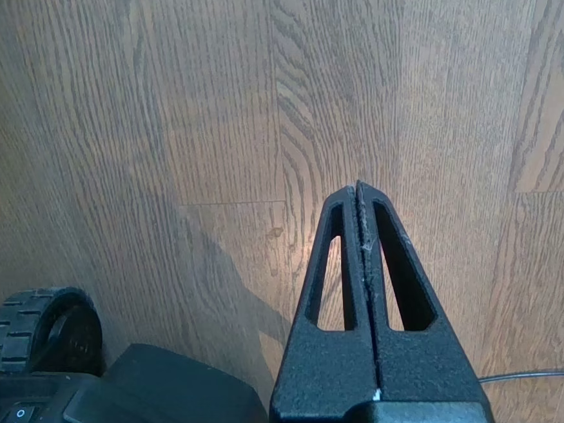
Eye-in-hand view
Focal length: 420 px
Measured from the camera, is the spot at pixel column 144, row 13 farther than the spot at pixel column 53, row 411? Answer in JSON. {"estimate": true}
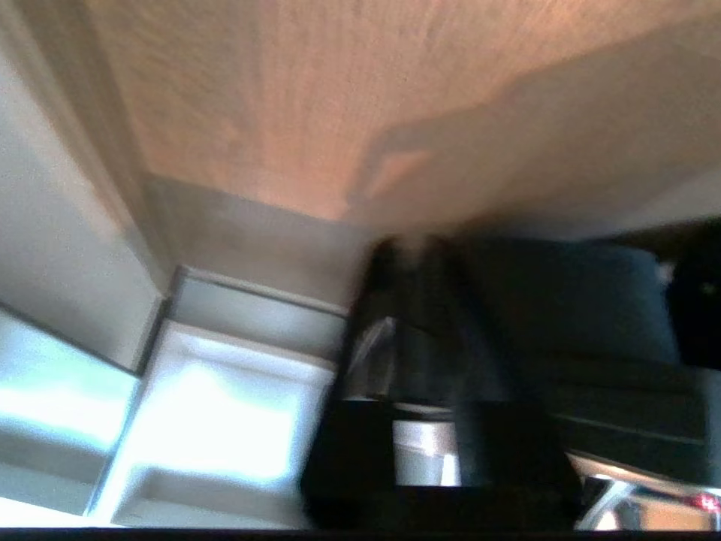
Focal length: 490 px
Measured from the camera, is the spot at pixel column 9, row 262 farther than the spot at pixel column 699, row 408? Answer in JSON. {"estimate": true}
